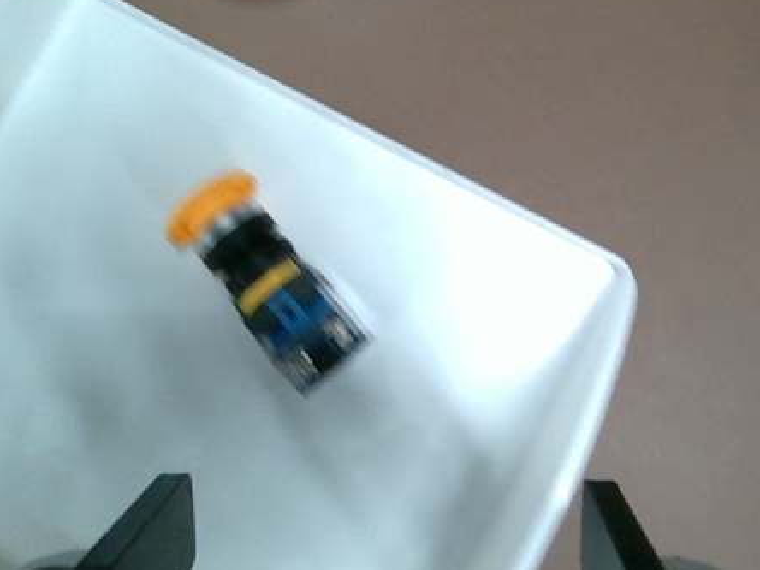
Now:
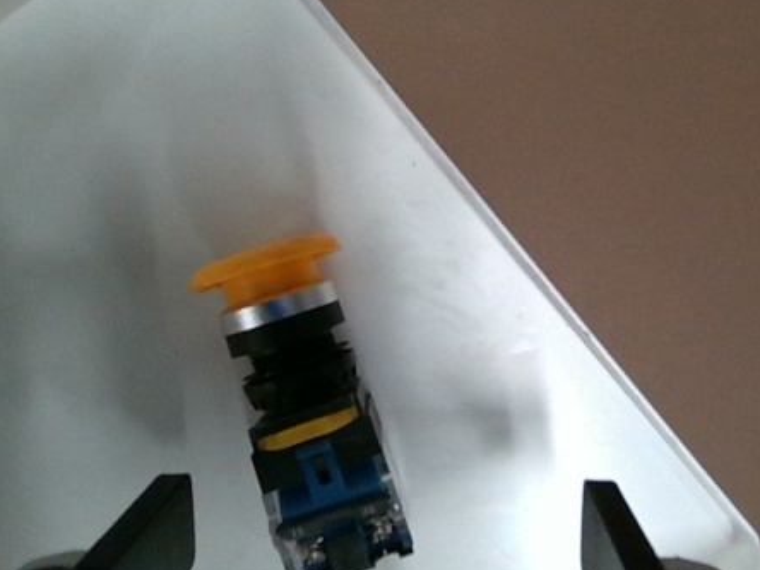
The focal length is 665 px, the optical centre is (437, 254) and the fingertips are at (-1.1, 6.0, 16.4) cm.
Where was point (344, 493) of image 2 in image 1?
[308, 321]
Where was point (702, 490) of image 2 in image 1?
[578, 249]
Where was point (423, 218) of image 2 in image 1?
[311, 144]
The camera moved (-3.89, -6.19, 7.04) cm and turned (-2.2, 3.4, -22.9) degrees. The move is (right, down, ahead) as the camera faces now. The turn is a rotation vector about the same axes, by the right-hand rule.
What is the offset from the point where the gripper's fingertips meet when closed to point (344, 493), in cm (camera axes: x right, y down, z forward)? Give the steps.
In image 1: (308, 321)
Lens distortion: small
Corrected for the turn = (308, 321) rotated by (2.2, -3.4, 22.9) degrees = (257, 233)
Shift in y = 233 - 493 = -260 px
Pixels from centre = 233 - 254 = -21 px
Depth = (focal length * move down - pixels from centre * move ahead) / shift = (665 * (-6.19) - (-21) * 7.04) / (-260) = (-4116.35 - (-147.84)) / (-260) = -3968.51 / (-260) = 15.3 cm
Right of the camera = (x - centre x) * depth / focal length = (344 - 437) * 15.3 / 665 = -2.1 cm
Down from the camera = (y - centre y) * depth / focal length = (493 - 254) * 15.3 / 665 = 5.5 cm
From the fingertips = (right, down, depth) - fingertips = (-2.1, 5.5, 15.3) - (-1.1, 6.0, 16.4) = (-1.0, -0.5, -1.1) cm
Between the fingers? yes
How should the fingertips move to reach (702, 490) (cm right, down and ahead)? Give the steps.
In image 1: (578, 249)
Lens distortion: small
Corrected for the turn = (578, 249) rotated by (2.2, -3.4, 22.9) degrees = (534, 271)
Shift in y = 271 - 490 = -219 px
Pixels from centre = 271 - 254 = 17 px
Depth = (focal length * move down - pixels from centre * move ahead) / shift = (665 * (-6.19) - 17 * 7.04) / (-219) = (-4116.35 - 119.68) / (-219) = -4236.03 / (-219) = 19.3 cm
Right of the camera = (x - centre x) * depth / focal length = (702 - 437) * 19.3 / 665 = 7.7 cm
Down from the camera = (y - centre y) * depth / focal length = (490 - 254) * 19.3 / 665 = 6.8 cm
From the fingertips = (right, down, depth) - fingertips = (7.7, 6.8, 19.3) - (-1.1, 6.0, 16.4) = (8.8, 0.8, 2.9) cm
Between the fingers? no
